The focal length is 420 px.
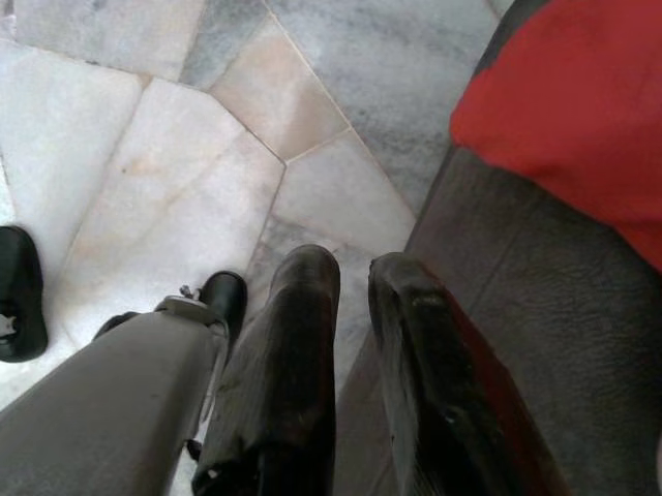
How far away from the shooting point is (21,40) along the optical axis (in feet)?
1.932

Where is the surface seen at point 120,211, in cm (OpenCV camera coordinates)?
(-31.0, -4.4, 62.1)

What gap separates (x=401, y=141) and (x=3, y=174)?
587 millimetres

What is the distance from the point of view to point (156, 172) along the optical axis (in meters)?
0.625

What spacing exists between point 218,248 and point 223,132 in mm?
179

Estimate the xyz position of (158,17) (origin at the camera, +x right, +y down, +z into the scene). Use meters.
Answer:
(-0.242, -0.324, 0.594)

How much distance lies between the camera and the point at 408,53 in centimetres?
63.1

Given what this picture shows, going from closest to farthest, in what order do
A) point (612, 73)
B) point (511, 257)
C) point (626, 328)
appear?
point (612, 73) → point (626, 328) → point (511, 257)

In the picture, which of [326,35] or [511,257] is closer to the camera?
[511,257]

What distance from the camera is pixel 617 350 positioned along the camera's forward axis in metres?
0.190

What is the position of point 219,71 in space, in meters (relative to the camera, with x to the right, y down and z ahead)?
(-0.157, -0.250, 0.607)

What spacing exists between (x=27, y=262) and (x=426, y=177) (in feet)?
2.016

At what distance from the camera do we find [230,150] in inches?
25.06

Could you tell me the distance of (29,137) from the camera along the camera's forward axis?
1.954 ft

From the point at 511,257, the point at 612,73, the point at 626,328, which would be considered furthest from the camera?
the point at 511,257

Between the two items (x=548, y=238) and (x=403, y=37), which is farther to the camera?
(x=403, y=37)

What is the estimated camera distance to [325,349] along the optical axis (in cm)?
6.3

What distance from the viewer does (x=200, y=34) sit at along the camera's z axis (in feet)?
1.975

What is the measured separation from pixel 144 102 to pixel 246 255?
27.3 centimetres

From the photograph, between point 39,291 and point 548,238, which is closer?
point 548,238

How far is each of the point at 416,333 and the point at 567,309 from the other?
0.581 ft

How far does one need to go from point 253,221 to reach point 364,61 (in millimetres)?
300

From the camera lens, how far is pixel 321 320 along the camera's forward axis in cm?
6.8
